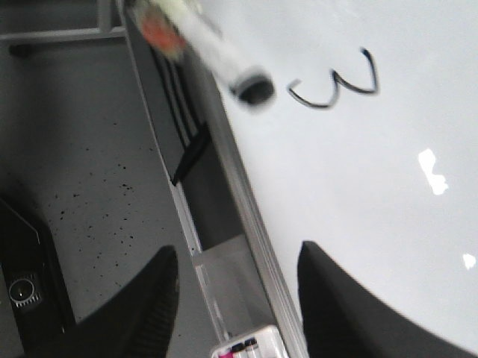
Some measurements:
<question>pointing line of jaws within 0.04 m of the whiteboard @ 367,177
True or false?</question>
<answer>false</answer>
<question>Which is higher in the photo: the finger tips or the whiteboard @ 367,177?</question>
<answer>the whiteboard @ 367,177</answer>
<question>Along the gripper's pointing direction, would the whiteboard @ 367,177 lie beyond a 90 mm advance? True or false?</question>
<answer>true</answer>
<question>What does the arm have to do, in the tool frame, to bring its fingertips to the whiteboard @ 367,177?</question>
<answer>right 0.089 m, down 0.023 m, forward 0.138 m</answer>
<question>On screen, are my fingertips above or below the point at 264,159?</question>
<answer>below</answer>
